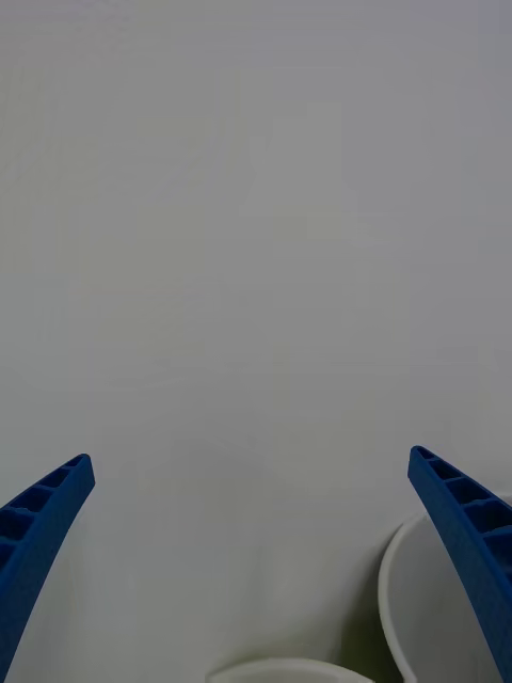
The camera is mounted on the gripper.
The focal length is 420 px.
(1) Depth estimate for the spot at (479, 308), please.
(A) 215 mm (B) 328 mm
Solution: B
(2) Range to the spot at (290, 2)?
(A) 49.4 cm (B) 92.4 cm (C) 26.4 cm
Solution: C
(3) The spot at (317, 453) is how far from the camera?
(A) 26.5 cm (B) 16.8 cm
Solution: A
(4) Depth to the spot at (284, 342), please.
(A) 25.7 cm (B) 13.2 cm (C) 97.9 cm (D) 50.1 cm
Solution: A
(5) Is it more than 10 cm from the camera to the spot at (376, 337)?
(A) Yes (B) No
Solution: A
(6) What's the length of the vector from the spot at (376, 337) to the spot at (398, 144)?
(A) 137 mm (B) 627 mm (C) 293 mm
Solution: A
